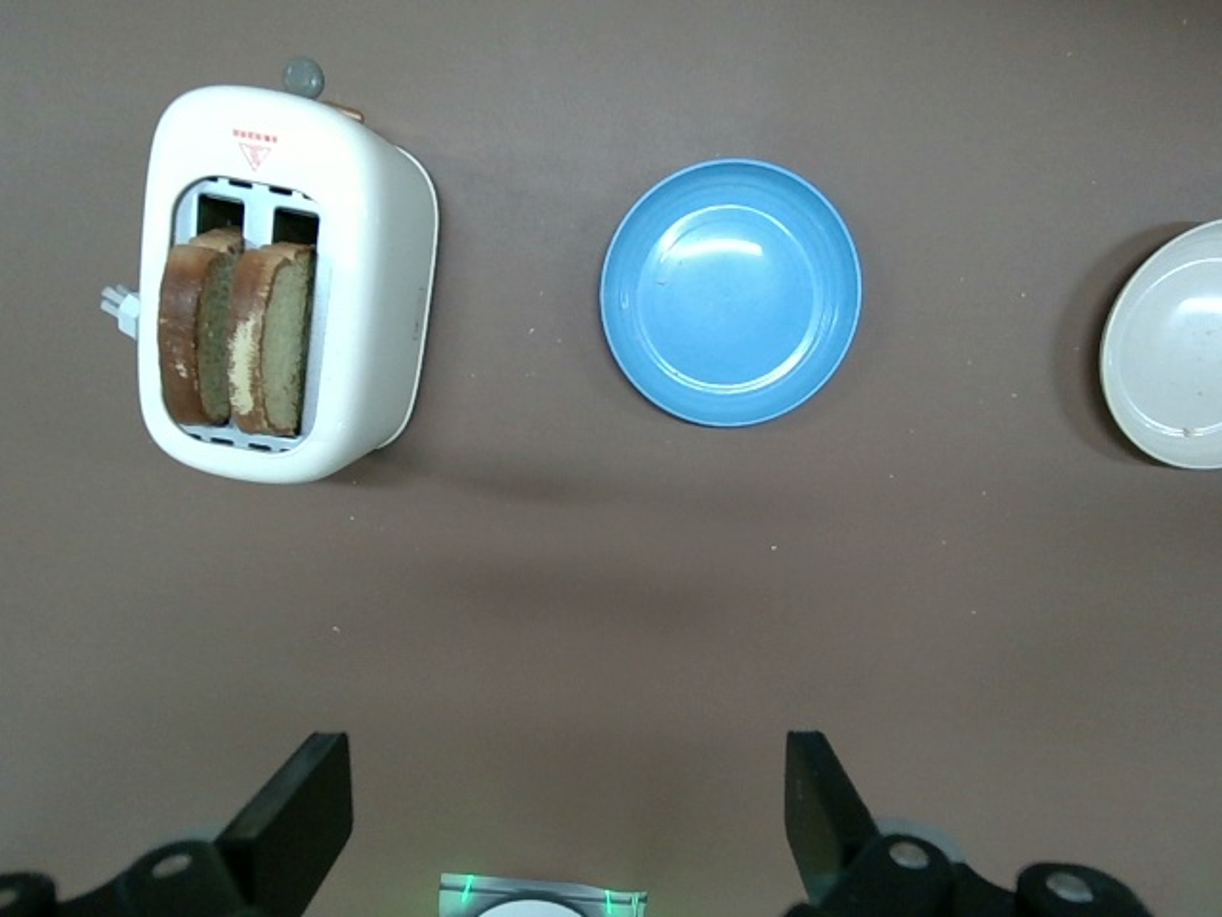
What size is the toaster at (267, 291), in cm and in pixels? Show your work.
Physical span ≈ 21.6 cm
Edge pixels: (241, 477), (295, 95)
Span in pixels = √((295 - 241)² + (477 - 95)²) = 386 px
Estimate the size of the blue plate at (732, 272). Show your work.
Physical span ≈ 19.7 cm
Edge pixels: (731, 161), (731, 425)
Span in pixels = 425 - 161 = 264 px
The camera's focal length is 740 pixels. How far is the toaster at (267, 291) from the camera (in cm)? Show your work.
Distance = focal length · physical span / span in pixels = 740 · 21.6 / 386 = 41.4 cm
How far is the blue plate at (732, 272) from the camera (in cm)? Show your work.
Distance = focal length · physical span / span in pixels = 740 · 19.7 / 264 = 55.2 cm
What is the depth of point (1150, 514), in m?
0.638
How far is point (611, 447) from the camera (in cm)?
60.6
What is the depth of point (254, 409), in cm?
38.8
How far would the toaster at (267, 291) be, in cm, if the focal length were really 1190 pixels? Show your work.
Distance = focal length · physical span / span in pixels = 1190 · 21.6 / 386 = 66.6 cm
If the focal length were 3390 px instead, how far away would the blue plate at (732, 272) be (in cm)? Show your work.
Distance = focal length · physical span / span in pixels = 3390 · 19.7 / 264 = 253.0 cm
